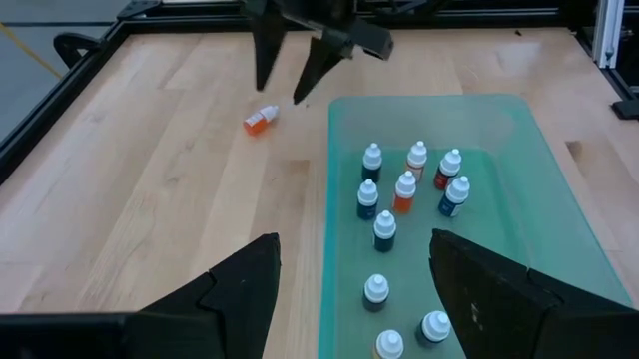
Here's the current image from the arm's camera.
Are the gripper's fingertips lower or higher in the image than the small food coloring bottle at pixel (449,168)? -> lower
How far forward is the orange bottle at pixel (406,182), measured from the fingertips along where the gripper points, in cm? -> 17.2 centimeters
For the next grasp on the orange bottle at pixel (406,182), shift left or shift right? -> right
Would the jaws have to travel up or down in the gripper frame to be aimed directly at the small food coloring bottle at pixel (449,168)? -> down
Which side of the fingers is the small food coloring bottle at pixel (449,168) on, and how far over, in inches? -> right: 4.2 inches
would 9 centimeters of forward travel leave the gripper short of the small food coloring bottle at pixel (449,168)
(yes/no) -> yes
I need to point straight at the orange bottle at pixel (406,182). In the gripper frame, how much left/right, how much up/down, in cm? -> right: 6.4 centimeters, down: 4.2 centimeters
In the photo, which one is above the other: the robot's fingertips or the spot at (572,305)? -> the robot's fingertips
